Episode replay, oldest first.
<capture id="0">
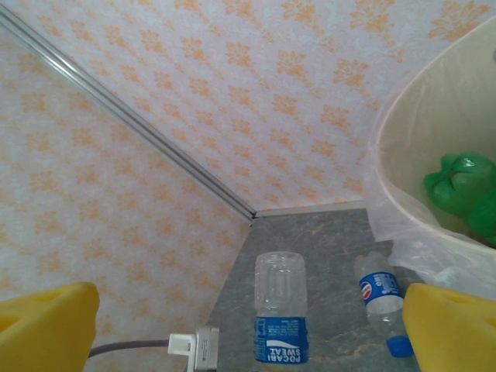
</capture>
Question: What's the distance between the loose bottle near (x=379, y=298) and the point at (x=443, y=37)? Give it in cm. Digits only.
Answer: 36.3

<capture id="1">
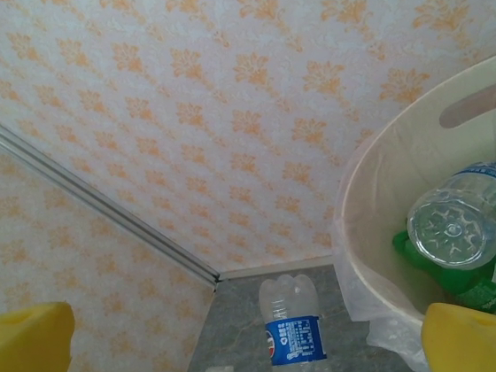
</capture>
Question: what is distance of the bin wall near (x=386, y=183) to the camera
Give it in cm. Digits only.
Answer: 36.9

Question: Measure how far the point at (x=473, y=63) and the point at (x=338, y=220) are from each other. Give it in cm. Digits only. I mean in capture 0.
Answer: 44.3

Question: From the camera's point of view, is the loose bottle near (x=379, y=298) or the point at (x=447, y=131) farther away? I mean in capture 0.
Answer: loose bottle near (x=379, y=298)

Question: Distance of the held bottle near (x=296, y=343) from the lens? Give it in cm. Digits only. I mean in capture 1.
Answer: 33.2

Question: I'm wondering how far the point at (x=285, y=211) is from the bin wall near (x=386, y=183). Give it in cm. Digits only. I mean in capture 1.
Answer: 32.5

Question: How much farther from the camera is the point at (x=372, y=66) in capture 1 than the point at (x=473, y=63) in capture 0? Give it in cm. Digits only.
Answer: 9.6

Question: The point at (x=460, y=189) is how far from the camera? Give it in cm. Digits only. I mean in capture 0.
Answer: 28.0

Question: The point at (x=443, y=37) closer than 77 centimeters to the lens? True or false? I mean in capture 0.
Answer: True.

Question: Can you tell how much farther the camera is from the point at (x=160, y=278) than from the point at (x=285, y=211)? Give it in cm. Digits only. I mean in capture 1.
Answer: 24.1

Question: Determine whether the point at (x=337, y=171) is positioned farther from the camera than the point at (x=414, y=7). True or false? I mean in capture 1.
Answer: True.

